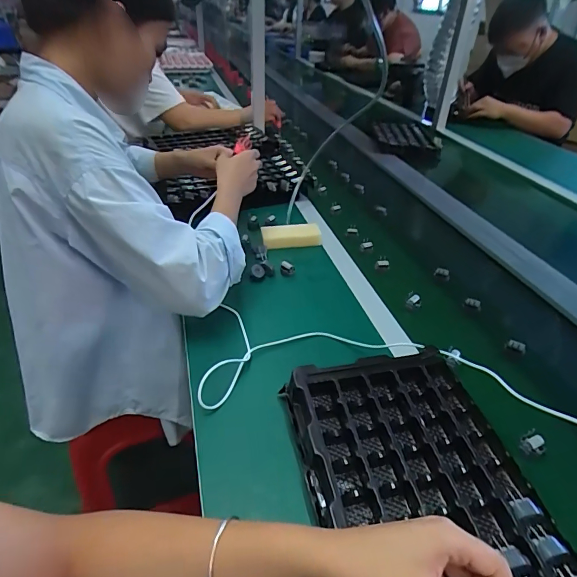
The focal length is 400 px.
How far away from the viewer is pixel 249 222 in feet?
2.876

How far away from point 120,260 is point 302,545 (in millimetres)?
424

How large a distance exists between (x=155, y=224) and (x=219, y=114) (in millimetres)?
896

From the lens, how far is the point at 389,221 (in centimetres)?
152.2

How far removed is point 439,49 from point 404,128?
0.267 m

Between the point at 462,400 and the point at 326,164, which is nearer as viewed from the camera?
the point at 462,400

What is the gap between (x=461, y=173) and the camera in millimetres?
1785

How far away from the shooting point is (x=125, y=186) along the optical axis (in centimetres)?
52.7

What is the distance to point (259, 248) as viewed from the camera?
2.512 ft

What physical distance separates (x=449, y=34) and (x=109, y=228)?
1337 mm

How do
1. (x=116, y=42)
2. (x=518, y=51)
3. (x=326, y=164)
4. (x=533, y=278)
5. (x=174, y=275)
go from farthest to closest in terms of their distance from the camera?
(x=518, y=51) → (x=533, y=278) → (x=326, y=164) → (x=116, y=42) → (x=174, y=275)

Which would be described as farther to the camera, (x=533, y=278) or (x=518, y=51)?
(x=518, y=51)

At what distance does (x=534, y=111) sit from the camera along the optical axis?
1463 mm

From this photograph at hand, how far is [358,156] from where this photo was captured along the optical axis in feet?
4.038

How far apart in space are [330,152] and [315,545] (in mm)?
1072

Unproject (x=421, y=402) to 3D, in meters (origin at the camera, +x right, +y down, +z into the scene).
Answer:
(0.158, 0.136, 0.483)

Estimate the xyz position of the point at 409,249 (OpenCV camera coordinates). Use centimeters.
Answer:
(47.5, -15.2, 159.1)

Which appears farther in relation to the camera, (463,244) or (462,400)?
(463,244)

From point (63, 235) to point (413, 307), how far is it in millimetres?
551

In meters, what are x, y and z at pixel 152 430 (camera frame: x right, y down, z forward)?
(-0.284, 0.296, 0.843)

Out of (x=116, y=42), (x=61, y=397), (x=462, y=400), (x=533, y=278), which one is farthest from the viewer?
(x=533, y=278)

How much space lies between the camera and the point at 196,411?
19.84 inches

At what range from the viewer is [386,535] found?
0.987ft
